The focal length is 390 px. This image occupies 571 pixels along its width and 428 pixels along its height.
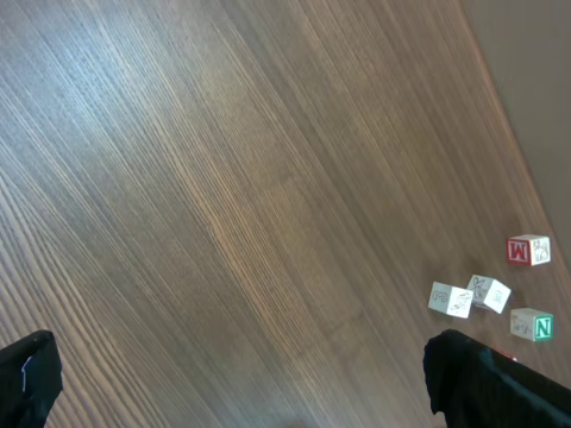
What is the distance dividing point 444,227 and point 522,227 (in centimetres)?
12.3

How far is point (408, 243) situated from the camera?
0.441 metres

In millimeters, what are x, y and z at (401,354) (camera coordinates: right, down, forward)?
(127, 156, 439)

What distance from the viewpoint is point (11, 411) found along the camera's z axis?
75 millimetres

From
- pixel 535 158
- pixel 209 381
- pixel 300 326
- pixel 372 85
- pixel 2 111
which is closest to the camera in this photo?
pixel 2 111

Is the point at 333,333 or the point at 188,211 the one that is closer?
the point at 188,211

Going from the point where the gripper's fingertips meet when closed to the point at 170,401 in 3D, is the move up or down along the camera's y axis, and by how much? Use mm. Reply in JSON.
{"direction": "down", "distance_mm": 137}

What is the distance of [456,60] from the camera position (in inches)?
18.25

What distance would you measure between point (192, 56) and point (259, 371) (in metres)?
0.306

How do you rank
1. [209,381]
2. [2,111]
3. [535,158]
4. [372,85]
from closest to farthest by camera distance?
[2,111]
[209,381]
[372,85]
[535,158]

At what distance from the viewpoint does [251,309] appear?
1.218ft

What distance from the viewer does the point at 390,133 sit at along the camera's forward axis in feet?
1.414

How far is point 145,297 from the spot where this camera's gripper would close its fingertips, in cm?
26.8

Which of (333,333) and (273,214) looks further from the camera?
(333,333)

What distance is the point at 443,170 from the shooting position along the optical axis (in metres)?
0.458

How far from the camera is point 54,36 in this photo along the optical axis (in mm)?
304

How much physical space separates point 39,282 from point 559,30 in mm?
537

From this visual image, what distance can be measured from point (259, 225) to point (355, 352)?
17.3 centimetres

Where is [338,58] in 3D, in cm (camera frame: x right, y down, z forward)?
(5.4, -16.1, 40.6)

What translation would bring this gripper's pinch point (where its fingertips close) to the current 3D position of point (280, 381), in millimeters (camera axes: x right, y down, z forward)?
(4, 132, 289)

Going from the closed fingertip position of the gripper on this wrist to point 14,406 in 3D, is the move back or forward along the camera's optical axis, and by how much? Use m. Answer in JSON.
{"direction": "back", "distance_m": 0.020}

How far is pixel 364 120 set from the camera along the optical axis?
1.371 ft

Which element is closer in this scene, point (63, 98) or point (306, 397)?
point (63, 98)

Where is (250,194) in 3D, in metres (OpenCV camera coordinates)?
(-0.034, -0.019, 0.370)

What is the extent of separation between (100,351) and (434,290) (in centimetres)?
35.2

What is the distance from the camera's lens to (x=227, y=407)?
0.364 m

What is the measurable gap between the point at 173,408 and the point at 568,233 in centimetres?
51.1
